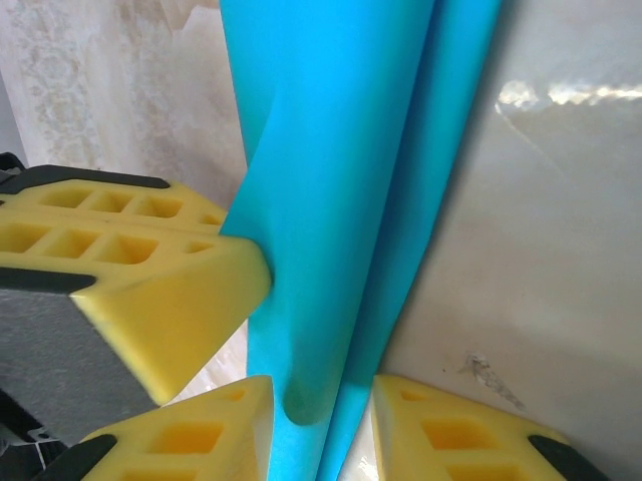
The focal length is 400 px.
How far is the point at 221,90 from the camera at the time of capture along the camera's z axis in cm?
11.2

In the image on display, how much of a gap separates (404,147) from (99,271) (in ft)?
0.199

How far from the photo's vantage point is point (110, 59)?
170mm

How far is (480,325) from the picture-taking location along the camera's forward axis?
69 millimetres

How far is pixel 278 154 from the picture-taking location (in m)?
0.078

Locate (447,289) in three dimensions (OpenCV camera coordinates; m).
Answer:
(0.023, 0.008, 0.072)

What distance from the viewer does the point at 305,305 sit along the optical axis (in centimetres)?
8.3

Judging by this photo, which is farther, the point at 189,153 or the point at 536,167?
the point at 189,153

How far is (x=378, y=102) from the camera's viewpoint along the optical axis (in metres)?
0.061

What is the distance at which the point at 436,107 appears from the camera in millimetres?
61

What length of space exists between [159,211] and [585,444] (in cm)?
10.3

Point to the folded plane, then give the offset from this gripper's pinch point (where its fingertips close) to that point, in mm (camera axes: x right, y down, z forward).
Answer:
[331, 150], offset (1, -51, -27)

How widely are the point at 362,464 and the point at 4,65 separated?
536mm

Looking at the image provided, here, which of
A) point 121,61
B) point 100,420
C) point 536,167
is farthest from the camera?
point 121,61

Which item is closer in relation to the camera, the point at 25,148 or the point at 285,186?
the point at 285,186

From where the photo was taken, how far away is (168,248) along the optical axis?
84 millimetres

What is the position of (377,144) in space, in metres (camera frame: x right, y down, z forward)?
(0.009, -0.016, 0.064)

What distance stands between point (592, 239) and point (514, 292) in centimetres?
1.4
